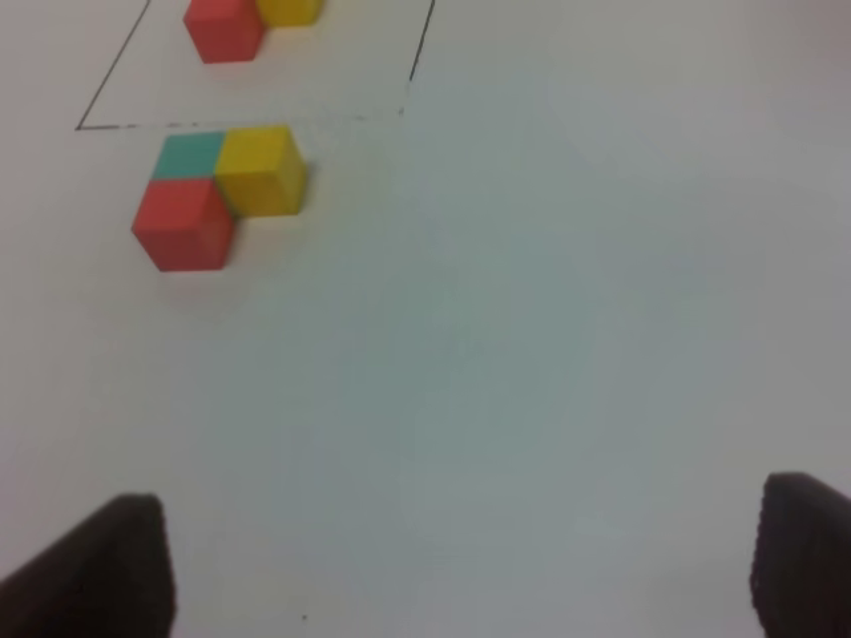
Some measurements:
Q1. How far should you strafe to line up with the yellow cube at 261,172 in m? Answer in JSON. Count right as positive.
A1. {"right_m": -0.091}

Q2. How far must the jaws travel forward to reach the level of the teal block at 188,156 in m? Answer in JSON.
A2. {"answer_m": 0.410}

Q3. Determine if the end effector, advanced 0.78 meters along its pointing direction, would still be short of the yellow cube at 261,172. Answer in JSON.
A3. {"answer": false}

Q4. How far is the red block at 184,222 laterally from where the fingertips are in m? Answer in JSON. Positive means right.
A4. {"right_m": -0.133}

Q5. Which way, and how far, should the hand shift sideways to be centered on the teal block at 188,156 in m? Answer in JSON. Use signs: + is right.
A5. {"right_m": -0.139}

